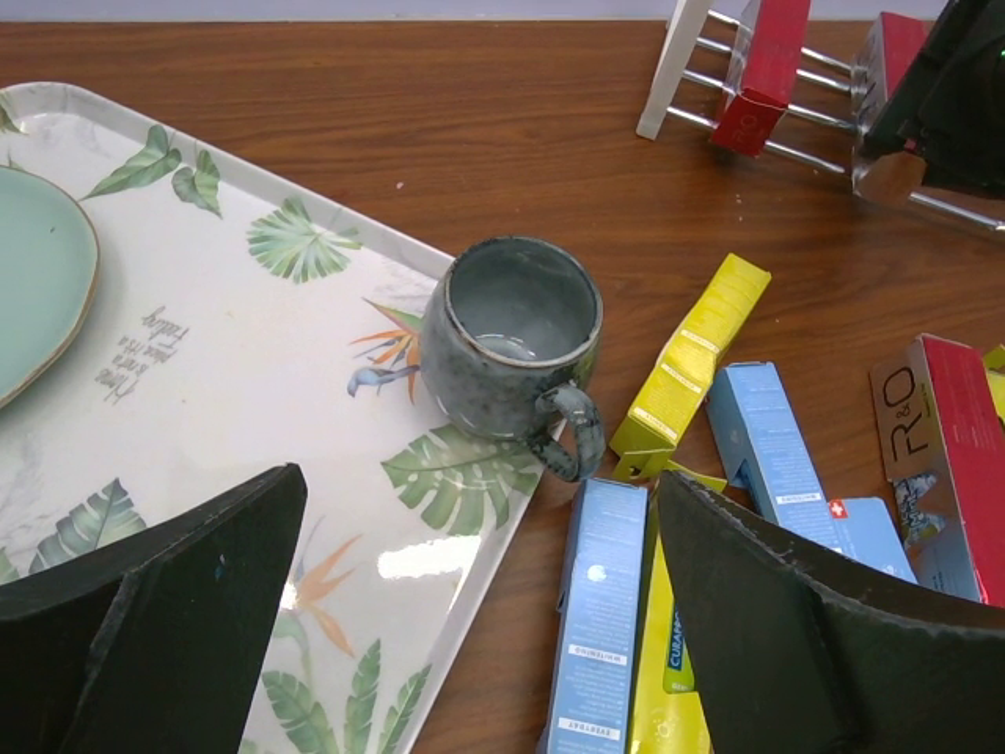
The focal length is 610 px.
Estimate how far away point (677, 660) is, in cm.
28.0
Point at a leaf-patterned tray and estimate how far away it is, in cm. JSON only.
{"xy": [245, 344], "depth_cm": 35.9}
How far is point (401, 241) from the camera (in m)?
0.401
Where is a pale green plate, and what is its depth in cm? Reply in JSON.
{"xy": [47, 234], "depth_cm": 36.0}
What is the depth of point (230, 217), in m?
0.405
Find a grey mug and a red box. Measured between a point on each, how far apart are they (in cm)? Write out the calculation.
Grey mug: pixel (514, 313), depth ≈ 36.1 cm
Red box: pixel (745, 126), depth ≈ 45.8 cm
Offset in the image plane ≈ 23.1 cm
Depth offset = 45.8 − 36.1 = 9.7 cm
Total distance = √(offset in the image plane² + depth offset²) = √(23.1² + 9.7²) = 25.1 cm
